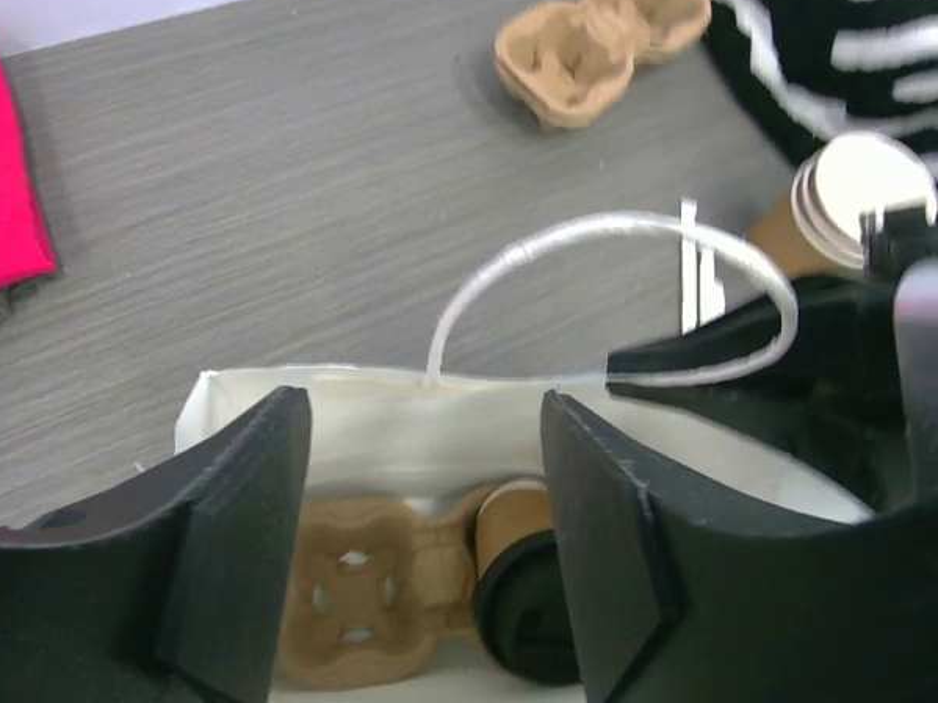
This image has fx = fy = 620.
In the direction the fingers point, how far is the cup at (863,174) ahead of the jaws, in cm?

28cm.

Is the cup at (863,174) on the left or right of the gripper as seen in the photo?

Right.

